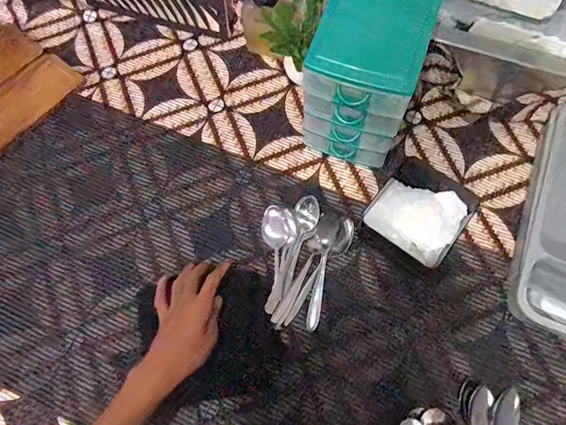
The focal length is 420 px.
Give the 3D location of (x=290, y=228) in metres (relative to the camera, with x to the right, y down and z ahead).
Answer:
(0.010, 0.022, 0.606)

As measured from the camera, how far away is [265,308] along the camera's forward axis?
584 mm

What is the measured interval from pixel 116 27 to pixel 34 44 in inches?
6.02

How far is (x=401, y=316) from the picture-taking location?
0.598 meters

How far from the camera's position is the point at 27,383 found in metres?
0.582

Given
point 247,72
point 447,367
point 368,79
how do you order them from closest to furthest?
point 368,79
point 447,367
point 247,72

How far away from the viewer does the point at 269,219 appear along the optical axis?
61.9 cm

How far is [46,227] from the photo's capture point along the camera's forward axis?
64.6 cm

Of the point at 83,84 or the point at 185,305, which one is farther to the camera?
the point at 83,84

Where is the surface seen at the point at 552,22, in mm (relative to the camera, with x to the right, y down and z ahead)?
(379, -267, 584)

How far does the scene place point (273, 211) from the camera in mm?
618

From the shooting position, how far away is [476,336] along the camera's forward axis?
0.577 m

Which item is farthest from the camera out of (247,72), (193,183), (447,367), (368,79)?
(247,72)

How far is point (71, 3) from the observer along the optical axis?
2.832 feet

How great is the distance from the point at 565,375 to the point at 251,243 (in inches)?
17.98

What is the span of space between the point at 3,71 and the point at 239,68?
0.440 metres

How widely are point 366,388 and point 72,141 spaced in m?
0.613

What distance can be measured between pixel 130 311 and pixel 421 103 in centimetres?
57.0

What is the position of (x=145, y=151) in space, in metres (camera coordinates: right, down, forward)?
(-0.229, -0.103, 0.696)

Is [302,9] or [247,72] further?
[247,72]

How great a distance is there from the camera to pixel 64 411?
0.570 meters

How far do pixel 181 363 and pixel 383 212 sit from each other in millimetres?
326

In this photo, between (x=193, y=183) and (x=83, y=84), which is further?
(x=83, y=84)
